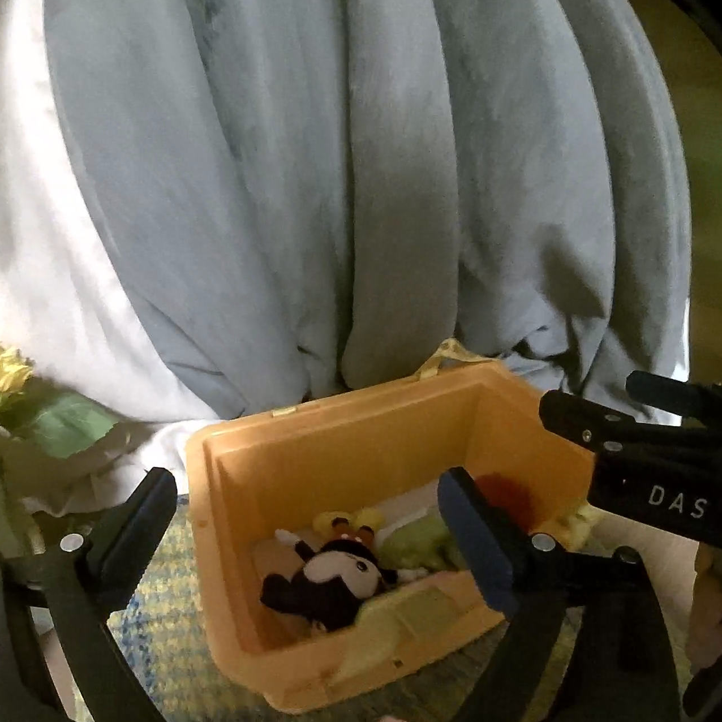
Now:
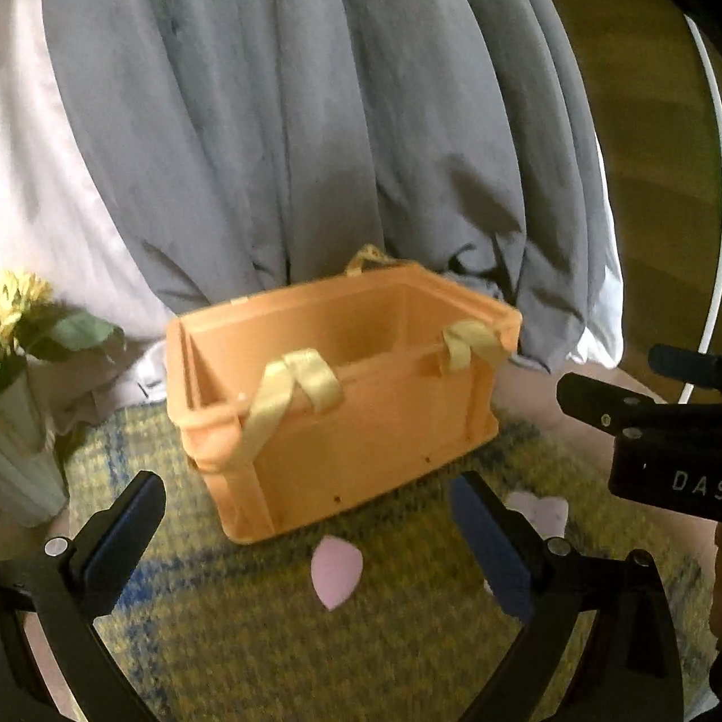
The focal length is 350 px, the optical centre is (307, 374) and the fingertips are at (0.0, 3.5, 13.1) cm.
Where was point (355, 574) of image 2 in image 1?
out of view
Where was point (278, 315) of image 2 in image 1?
[333, 430]
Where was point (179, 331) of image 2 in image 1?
[202, 454]
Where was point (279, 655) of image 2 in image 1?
out of view
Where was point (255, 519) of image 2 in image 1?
[301, 683]
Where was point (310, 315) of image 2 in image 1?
[372, 428]
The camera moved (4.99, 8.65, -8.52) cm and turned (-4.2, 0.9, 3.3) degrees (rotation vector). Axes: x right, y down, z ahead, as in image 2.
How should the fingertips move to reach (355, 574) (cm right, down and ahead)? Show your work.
In image 1: out of view, so can't triangulate
Depth by eye ≈ 21.5 cm
Right of the camera ≈ 3.3 cm
Down from the camera ≈ 14.1 cm
From the fingertips = (right, down, depth) − fingertips = (3.3, 14.1, 21.5) − (0.0, 3.5, 13.1) = (3.3, 10.6, 8.4) cm
Would closing now pinch that exact spot? no
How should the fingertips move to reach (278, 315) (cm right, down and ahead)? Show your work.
In image 1: (333, 430)
Lens distortion: small
With the camera's turn undone = (333, 430) rotated by (4.2, -0.9, -3.3) degrees = (330, 403)
Shift in y = 403 − 315 = 88 px
Pixels from centre = 403 − 374 = 29 px
Depth = (focal length × move down − pixels from centre × move ahead) ÷ shift = (350 × 8.65 − 29 × (-8.52)) ÷ 88 = (3027.5 − (-247.08)) ÷ 88 = 3274.58 ÷ 88 = 37.2 cm
Right of the camera = (x − centre x) × depth ÷ focal length = (278 − 307) × 37.2 ÷ 350 = -3.1 cm
Down from the camera = (y − centre y) × depth ÷ focal length = (315 − 374) × 37.2 ÷ 350 = -6.3 cm
From the fingertips = (right, down, depth) − fingertips = (-3.1, -6.3, 37.2) − (0.0, 3.5, 13.1) = (-3.1, -9.8, 24.1) cm
Would closing now pinch that exact spot? no
